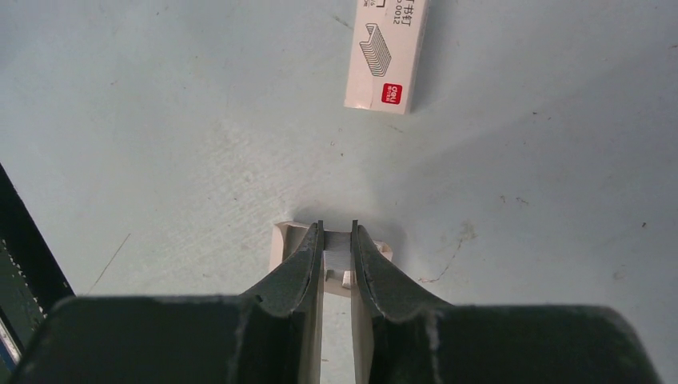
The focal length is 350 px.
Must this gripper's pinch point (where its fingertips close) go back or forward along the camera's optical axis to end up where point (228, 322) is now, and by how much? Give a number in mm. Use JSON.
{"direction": "back", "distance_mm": 117}

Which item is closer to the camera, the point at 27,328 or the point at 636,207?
the point at 636,207

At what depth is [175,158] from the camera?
0.686 ft

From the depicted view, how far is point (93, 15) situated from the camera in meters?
0.206

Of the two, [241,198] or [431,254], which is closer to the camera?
[431,254]

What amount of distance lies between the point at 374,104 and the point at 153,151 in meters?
0.144

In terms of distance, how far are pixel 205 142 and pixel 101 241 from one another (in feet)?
0.364

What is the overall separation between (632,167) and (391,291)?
144 millimetres

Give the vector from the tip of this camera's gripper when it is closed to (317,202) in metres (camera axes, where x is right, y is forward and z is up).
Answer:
(-0.012, 0.042, 0.011)

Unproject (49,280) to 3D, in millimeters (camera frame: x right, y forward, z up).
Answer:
(-225, 262, -68)

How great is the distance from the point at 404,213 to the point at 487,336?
15.0 cm

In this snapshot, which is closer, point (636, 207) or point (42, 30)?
point (636, 207)

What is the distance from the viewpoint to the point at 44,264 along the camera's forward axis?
0.850ft

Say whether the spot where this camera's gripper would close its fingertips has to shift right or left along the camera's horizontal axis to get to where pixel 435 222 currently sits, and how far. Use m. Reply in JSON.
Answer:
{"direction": "right", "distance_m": 0.050}

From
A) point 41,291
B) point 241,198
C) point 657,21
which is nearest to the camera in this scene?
point 657,21

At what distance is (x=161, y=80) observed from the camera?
0.663 feet

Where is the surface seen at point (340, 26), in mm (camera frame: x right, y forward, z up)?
(-1, 173, 83)

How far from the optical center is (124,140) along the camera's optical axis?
216 millimetres

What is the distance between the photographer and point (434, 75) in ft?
0.545

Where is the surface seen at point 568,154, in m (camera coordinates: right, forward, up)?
(0.104, 0.158, 0.018)

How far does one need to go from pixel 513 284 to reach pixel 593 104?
92mm

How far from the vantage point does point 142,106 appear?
0.209m

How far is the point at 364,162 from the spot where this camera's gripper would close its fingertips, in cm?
4.8

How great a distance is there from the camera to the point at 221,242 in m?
0.211

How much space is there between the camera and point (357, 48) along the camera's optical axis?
0.513ft

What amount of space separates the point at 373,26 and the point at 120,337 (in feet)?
0.498

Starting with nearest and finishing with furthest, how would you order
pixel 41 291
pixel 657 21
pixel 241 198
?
pixel 657 21 < pixel 241 198 < pixel 41 291
